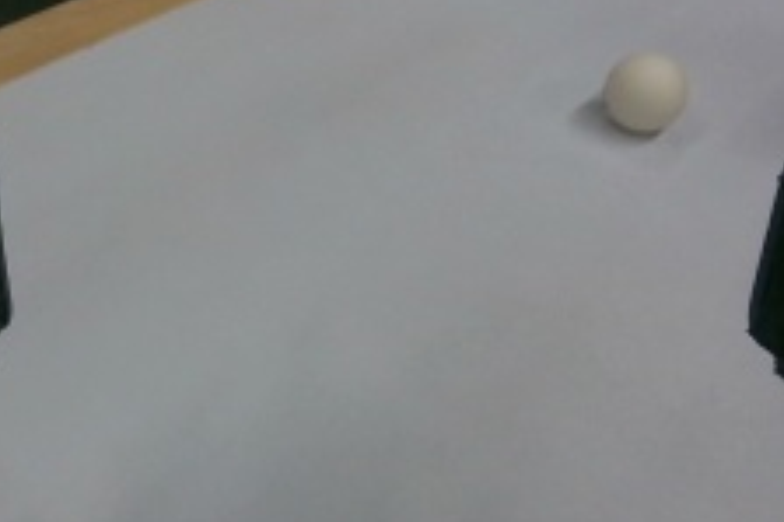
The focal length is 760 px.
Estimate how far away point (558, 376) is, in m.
0.282
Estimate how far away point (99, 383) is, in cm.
28.4
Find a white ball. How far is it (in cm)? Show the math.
Pixel: (645, 92)
Opposite edges: (603, 92), (687, 92)
Size in pixels = 687 − 603 = 84 px
Physical size ≈ 3.9 cm
Depth = focal length × physical size / size in pixels = 760 × 3.9 / 84 = 35.3 cm
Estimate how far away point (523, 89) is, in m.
0.423
